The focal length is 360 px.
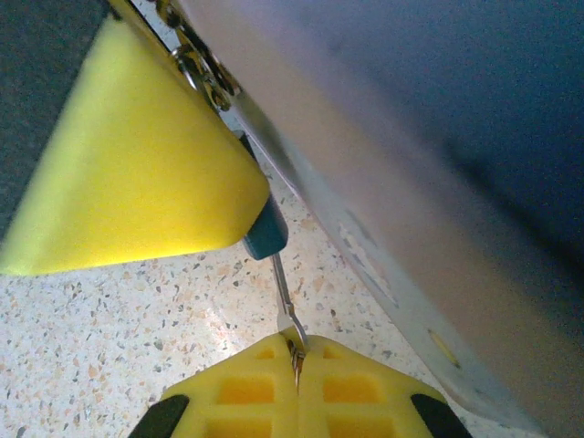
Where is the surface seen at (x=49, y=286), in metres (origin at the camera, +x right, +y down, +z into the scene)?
(-0.112, 0.029, 0.162)

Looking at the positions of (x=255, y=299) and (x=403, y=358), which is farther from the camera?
(x=255, y=299)

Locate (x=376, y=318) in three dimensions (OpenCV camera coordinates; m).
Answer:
(0.024, 0.028, 0.104)

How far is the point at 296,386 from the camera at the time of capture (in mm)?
67

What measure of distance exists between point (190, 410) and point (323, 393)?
0.077 ft

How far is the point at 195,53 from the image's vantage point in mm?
69

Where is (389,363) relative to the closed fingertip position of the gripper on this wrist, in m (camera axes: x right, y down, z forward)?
(0.025, 0.005, 0.006)

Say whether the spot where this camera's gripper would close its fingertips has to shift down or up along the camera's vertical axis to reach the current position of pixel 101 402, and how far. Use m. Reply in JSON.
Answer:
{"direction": "down", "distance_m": 0.032}

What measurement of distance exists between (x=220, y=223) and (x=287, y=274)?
6.1cm

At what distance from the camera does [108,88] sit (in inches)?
1.57

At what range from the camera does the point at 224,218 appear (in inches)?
2.44

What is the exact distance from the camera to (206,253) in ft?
0.441

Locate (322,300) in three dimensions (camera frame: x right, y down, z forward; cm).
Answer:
(0.9, 2.4, 11.2)

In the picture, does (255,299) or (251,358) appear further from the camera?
(255,299)

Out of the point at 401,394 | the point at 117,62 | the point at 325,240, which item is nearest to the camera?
the point at 117,62

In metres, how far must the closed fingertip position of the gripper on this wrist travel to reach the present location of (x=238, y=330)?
0.033

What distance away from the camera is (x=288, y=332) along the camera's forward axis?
91mm

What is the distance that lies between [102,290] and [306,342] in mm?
105

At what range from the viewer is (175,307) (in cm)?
13.2

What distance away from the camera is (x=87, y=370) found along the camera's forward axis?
13.9cm

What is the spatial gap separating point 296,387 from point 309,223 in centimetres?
6.3

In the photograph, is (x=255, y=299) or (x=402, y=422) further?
(x=255, y=299)

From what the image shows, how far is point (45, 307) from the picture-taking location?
0.522 ft

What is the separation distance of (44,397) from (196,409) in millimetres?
124

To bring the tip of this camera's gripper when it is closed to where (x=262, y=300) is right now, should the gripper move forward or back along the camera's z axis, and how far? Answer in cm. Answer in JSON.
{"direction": "forward", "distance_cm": 2.7}

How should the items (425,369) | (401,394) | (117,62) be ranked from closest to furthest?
(117,62) < (401,394) < (425,369)
